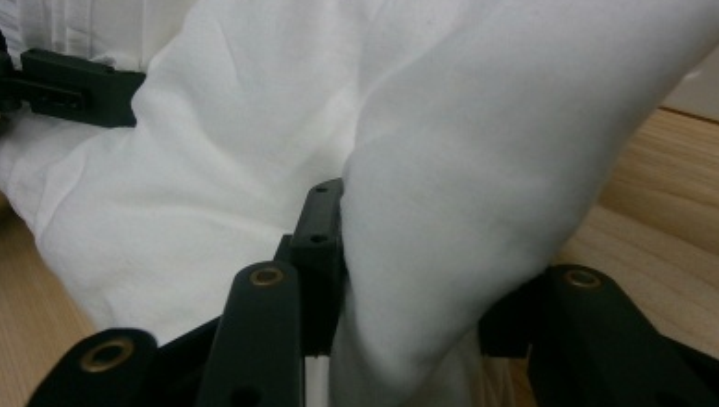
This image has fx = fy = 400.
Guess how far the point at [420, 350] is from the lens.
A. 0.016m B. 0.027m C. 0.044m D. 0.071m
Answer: D.
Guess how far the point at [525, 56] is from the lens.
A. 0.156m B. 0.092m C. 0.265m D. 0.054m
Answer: D.
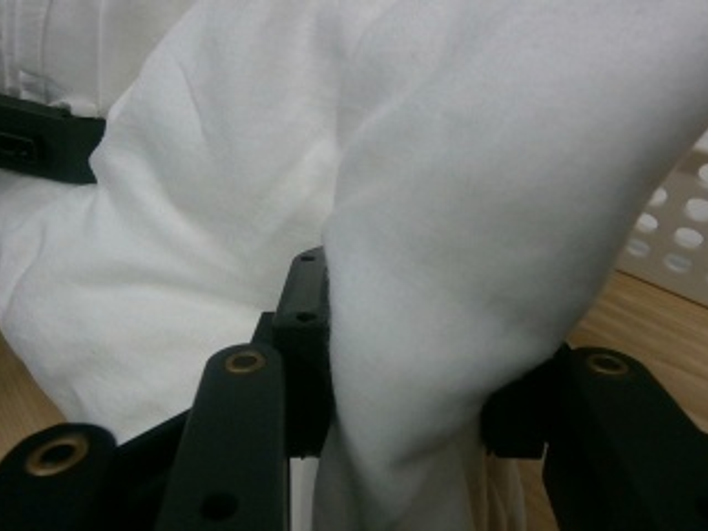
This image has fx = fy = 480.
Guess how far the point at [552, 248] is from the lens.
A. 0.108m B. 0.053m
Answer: B.
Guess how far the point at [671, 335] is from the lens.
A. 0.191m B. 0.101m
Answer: A.
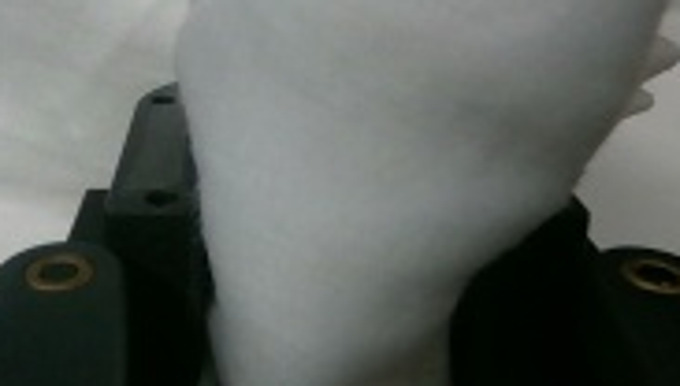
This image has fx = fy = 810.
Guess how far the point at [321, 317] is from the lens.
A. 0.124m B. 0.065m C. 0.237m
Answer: B.
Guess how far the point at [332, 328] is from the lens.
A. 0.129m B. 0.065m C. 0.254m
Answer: B.
